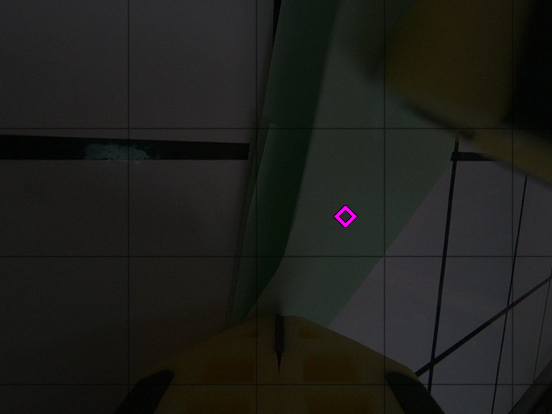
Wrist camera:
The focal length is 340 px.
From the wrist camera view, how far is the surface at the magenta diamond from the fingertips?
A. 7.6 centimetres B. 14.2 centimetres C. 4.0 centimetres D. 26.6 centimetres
C
